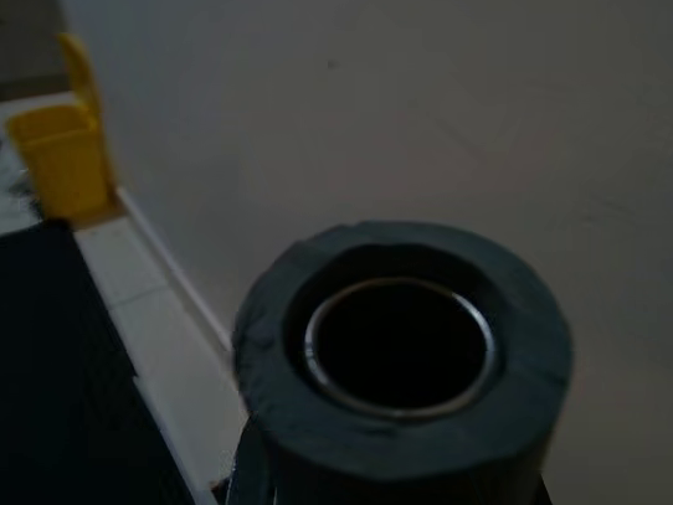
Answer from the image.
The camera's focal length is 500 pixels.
Of the point at 537,449 and the point at 617,102, the one sitting further away is the point at 617,102.
Of the point at 635,269 and the point at 143,272, the one sitting further away is the point at 143,272.
Of the point at 540,446 and the point at 157,362, the one sitting further away is the point at 157,362.
The distance between the camera and the point at 651,336 comes out to 30.0 centimeters.
Going straight from the point at 635,269 to the point at 651,336 covers 4.1 centimeters.
